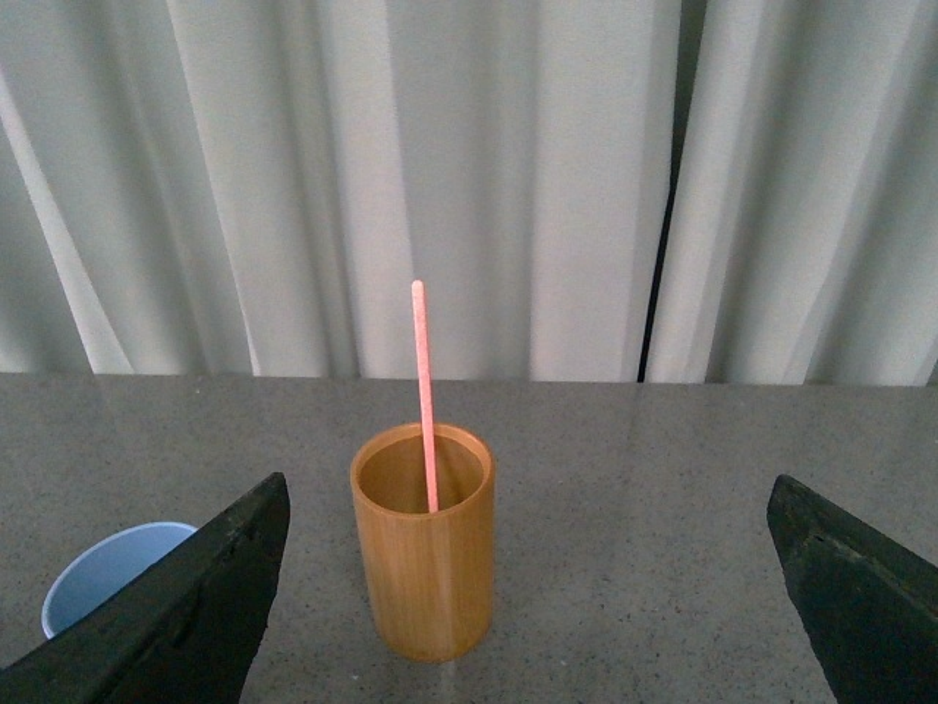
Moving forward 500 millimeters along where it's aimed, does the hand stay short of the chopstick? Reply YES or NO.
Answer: NO
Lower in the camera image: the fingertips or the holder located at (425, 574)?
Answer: The holder located at (425, 574)
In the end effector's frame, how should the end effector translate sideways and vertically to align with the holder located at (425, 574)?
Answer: 32 millimeters to the left, 191 millimeters down
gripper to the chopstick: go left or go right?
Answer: Left
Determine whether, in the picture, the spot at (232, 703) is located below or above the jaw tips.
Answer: Below
